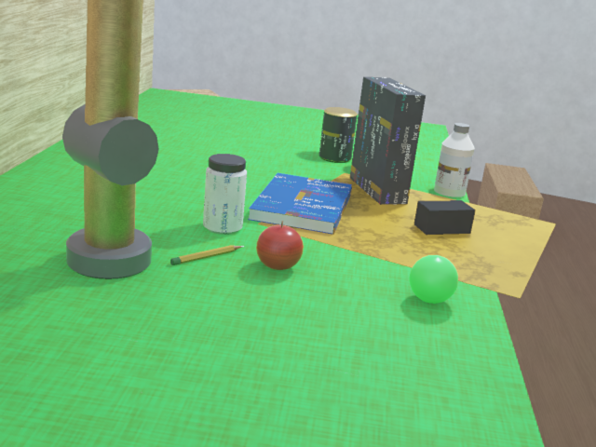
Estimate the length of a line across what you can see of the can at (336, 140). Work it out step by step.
Actual size ≈ 12.2 cm
Edge pixels: (334, 162), (341, 107)
Size in the image = √((341 − 334)² + (162 − 107)²) = 55 px
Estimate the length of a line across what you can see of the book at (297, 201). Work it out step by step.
Actual size ≈ 15.0 cm
Edge pixels: (260, 195), (344, 209)
Size in the image = √((344 − 260)² + (209 − 195)²) = 85 px
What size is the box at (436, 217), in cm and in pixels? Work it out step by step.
Actual size ≈ 10.0 cm
Edge pixels: (415, 217), (473, 217)
Size in the image = 473 − 415 = 58 px
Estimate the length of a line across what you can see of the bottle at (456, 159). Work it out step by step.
Actual size ≈ 6.0 cm
Edge pixels: (440, 156), (470, 162)
Size in the image = √((470 − 440)² + (162 − 156)²) = 31 px
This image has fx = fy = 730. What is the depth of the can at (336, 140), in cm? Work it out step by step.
Depth = focal length × actual size / size in the image = 730 × 12.2 / 55 = 161.9 cm
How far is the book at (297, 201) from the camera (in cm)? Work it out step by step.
Depth = focal length × actual size / size in the image = 730 × 15.0 / 85 = 128.8 cm
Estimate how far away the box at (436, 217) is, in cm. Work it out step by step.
Depth = focal length × actual size / size in the image = 730 × 10.0 / 58 = 125.9 cm
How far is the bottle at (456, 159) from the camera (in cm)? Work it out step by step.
Depth = focal length × actual size / size in the image = 730 × 6.0 / 31 = 141.3 cm
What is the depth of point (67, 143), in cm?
96.3
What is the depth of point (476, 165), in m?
4.543
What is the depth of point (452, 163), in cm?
144.4
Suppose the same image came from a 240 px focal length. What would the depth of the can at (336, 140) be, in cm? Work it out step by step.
Depth = focal length × actual size / size in the image = 240 × 12.2 / 55 = 53.2 cm
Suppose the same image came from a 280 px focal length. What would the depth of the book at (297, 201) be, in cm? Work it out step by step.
Depth = focal length × actual size / size in the image = 280 × 15.0 / 85 = 49.4 cm
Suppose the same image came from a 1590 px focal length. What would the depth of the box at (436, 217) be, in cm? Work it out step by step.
Depth = focal length × actual size / size in the image = 1590 × 10.0 / 58 = 274.1 cm
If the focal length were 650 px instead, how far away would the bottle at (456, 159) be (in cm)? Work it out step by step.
Depth = focal length × actual size / size in the image = 650 × 6.0 / 31 = 125.8 cm
